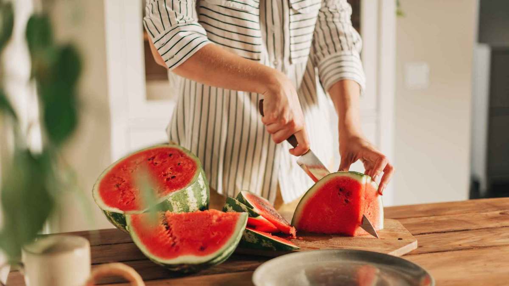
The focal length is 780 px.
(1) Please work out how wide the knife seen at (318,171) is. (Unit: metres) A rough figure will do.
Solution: 0.04 m.
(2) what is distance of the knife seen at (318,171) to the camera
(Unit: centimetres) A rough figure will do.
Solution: 157 cm.
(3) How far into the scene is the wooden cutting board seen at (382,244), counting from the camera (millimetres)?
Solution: 1377 mm.
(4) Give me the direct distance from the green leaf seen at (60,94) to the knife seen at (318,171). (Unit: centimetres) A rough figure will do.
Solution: 90 cm.
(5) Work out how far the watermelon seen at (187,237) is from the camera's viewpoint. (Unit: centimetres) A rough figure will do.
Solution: 126 cm.
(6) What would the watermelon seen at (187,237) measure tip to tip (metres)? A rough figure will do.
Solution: 0.18 m.
